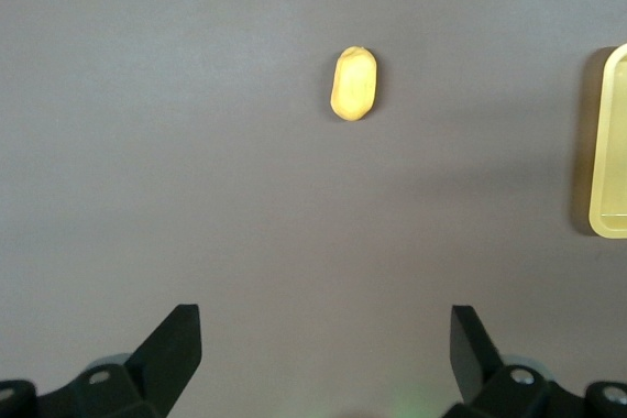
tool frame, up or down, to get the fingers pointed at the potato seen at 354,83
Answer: Up
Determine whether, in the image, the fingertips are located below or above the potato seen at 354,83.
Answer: Below
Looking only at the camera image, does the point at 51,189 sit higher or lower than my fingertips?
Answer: Higher
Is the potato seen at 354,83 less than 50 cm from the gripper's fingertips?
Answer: Yes
